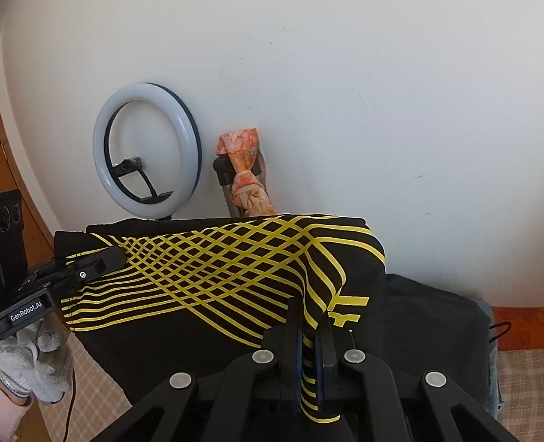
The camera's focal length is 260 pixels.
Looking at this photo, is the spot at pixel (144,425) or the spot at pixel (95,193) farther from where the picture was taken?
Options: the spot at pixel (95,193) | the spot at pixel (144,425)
the spot at pixel (95,193)
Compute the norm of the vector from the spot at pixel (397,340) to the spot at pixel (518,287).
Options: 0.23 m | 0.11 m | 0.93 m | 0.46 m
0.23 m
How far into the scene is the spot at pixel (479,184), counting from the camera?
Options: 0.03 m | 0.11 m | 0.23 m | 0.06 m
0.23 m
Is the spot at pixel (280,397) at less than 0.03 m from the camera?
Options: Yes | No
No
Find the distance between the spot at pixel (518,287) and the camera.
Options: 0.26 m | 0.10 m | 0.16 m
0.26 m
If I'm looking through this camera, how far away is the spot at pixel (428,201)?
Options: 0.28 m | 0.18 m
0.28 m
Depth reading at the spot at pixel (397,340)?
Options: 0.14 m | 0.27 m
0.27 m
